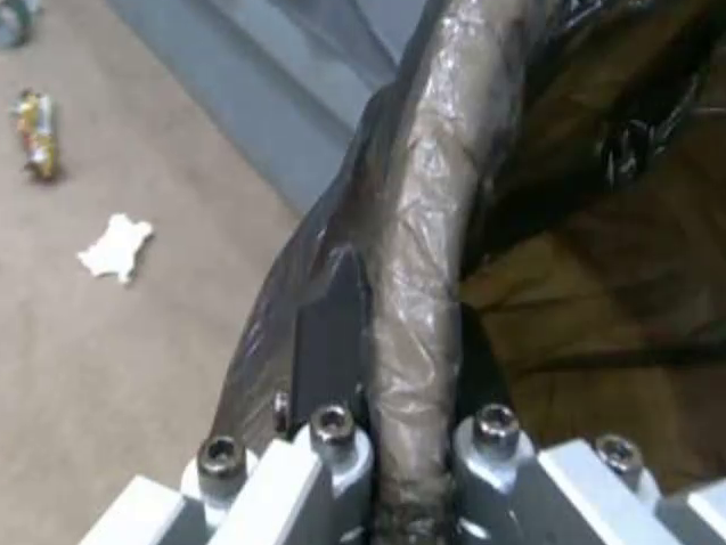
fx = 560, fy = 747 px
* **tissue pixel:** (117,246)
